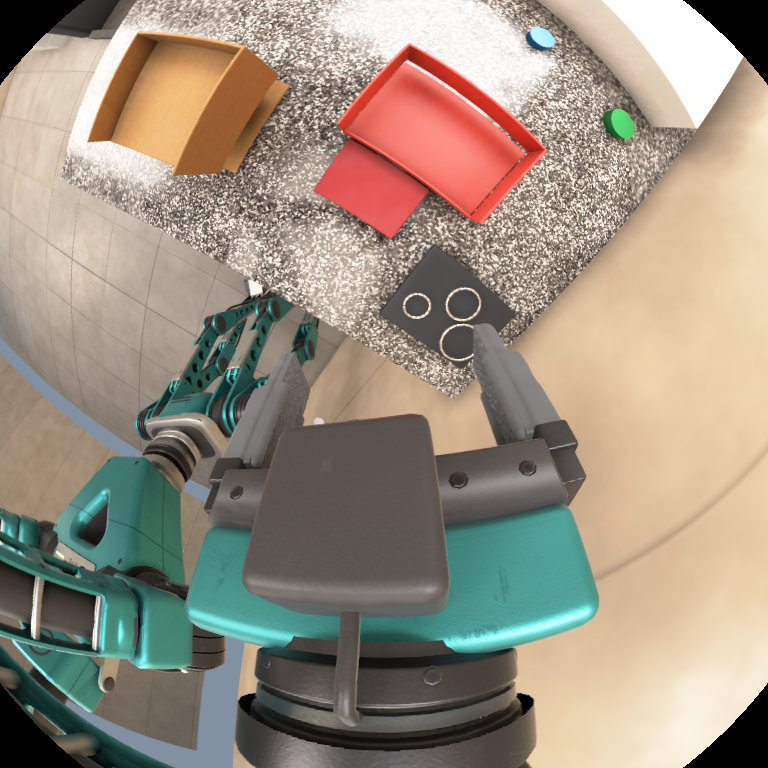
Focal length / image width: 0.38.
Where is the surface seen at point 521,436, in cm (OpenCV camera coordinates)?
(4.5, 1.7, 8.7)

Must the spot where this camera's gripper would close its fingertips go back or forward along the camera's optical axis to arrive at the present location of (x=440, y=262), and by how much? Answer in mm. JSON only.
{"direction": "forward", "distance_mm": 125}

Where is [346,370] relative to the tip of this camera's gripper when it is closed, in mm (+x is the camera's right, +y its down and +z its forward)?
(-136, -35, 893)

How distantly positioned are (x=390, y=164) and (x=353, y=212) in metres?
0.061

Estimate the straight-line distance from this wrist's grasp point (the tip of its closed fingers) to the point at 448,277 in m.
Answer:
0.180

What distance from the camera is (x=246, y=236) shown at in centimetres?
27.2

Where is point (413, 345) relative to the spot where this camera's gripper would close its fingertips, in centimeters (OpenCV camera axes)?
(3.6, -3.4, 20.3)

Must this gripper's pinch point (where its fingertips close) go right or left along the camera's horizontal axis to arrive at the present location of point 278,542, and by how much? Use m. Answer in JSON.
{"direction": "left", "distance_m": 0.017}

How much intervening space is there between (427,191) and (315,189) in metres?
0.109

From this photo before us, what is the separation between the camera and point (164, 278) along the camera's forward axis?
1.138 m

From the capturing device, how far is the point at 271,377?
0.450 ft

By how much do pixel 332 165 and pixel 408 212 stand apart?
8.9 cm

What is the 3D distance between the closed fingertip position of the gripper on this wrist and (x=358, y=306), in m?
0.190

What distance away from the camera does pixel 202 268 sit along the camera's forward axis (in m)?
1.131

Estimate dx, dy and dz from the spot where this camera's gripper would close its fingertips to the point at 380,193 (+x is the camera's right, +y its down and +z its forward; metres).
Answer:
(-0.004, -0.170, 0.084)

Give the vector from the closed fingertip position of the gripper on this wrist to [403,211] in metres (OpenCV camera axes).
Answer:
(0.018, -0.155, 0.095)

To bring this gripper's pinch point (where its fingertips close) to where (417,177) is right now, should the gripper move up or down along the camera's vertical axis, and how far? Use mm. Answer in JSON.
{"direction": "up", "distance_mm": 174}

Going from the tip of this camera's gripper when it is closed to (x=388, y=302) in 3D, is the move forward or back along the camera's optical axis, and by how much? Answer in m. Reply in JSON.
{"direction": "forward", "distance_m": 0.154}

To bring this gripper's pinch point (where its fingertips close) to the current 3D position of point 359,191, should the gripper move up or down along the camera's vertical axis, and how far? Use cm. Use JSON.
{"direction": "up", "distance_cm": 17.2}

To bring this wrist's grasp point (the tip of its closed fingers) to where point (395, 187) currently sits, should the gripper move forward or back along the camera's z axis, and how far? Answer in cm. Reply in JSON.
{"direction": "forward", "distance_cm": 8.0}
